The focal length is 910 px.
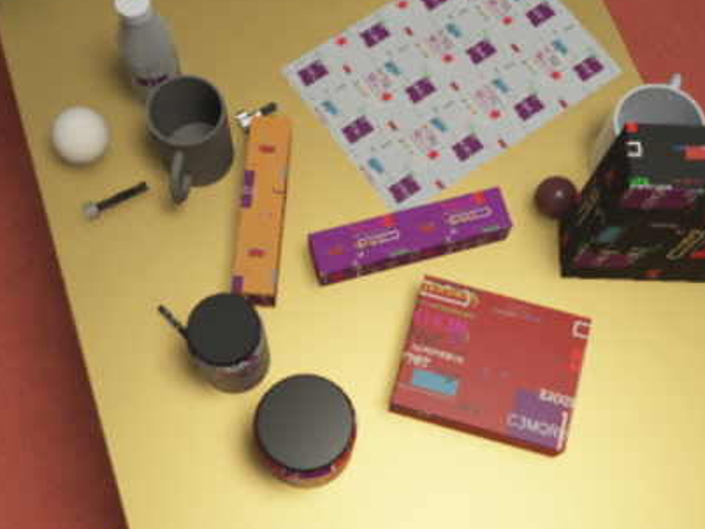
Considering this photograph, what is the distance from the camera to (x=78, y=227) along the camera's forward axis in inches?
35.67

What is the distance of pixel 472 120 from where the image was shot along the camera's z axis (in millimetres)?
960

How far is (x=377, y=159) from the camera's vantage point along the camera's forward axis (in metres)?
0.942

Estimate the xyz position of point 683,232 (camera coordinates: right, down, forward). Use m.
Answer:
(0.280, -0.027, 0.785)

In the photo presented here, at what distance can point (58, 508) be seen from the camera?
4.695ft

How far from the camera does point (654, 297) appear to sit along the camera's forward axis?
90.2 centimetres

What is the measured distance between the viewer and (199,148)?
84.8 cm

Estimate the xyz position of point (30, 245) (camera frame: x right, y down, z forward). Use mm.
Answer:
(-559, -34, 1576)

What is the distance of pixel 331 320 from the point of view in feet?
2.897

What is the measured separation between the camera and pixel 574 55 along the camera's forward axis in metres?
0.990

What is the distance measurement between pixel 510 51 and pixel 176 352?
0.474 meters

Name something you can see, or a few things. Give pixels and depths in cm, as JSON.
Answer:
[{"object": "jar", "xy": [229, 343], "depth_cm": 75.0}, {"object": "ball", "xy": [554, 197], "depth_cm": 89.0}]

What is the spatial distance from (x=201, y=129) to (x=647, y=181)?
1.492 ft
